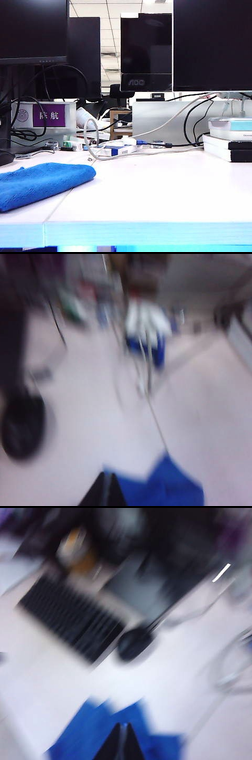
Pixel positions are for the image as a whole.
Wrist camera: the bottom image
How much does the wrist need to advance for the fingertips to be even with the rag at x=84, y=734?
24.0 cm.
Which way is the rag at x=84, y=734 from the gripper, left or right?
Left.
